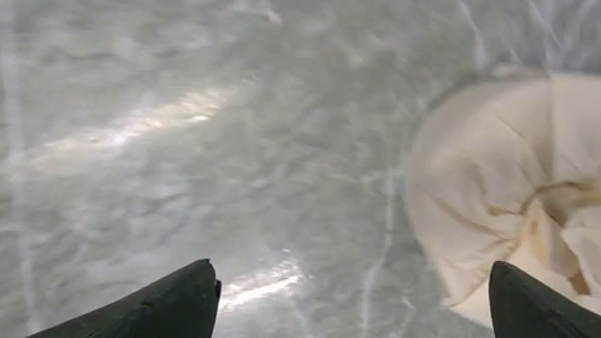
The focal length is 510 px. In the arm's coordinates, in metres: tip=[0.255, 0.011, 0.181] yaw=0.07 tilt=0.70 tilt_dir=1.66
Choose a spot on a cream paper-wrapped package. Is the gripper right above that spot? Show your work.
Cream paper-wrapped package: pixel (552, 174)
Going straight down, the gripper lands at: (370, 193)
Offset right in the picture ≈ 0.073 m
Offset up in the picture ≈ 0.024 m
Picture right, in the arm's axes = (cos(yaw), sin(yaw)) = (cos(0.07), sin(0.07)) = (0.998, 0.070)
Picture up, in the arm's axes = (-sin(yaw), cos(yaw)) = (-0.070, 0.998)
Move = offset right × picture right + offset up × picture up = 0.073 × (0.998, 0.070) + 0.024 × (-0.070, 0.998) = (0.071, 0.029) m
New position = tip + move = (0.255, 0.011) + (0.071, 0.029) = (0.326, 0.040) m
Length of the move = √(0.071² + 0.029²) = 0.077 m
Lined up (within 0.02 m)? 0.077 ≥ 0.02, so no
